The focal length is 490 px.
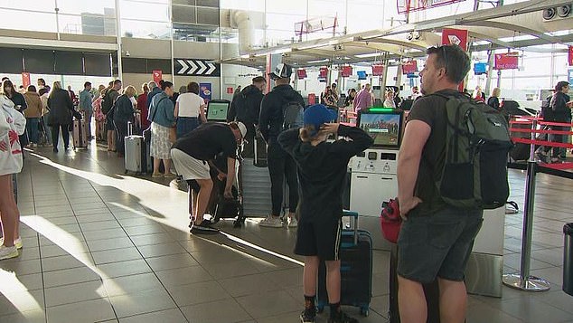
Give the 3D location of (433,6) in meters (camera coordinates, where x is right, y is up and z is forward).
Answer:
(3.28, 3.46, 10.84)

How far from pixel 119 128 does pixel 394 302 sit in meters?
8.67

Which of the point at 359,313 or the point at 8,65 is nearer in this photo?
the point at 359,313

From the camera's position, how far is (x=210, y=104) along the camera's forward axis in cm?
789

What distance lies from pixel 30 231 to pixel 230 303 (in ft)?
9.29

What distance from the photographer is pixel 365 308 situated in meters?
3.12

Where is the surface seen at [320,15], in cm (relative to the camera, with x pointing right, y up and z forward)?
(126, 540, 1802)

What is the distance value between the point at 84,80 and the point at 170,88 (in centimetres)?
1123

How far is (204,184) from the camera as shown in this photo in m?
4.81

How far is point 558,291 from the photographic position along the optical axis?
3561 millimetres

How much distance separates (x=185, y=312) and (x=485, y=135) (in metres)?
2.15

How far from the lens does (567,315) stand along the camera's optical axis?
3.17 metres

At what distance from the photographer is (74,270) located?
153 inches

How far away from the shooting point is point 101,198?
656 cm

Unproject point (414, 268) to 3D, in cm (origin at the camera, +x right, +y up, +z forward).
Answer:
(58, -48, 220)

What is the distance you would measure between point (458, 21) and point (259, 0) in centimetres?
1246

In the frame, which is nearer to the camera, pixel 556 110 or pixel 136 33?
pixel 556 110

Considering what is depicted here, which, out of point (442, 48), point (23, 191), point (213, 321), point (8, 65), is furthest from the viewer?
point (8, 65)

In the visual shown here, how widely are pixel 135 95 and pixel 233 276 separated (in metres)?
7.79

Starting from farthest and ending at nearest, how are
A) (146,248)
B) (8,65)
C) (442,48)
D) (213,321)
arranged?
(8,65) → (146,248) → (213,321) → (442,48)

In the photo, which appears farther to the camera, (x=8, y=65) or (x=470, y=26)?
(x=8, y=65)

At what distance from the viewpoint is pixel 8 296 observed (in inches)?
133

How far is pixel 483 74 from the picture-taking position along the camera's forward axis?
12.9 m
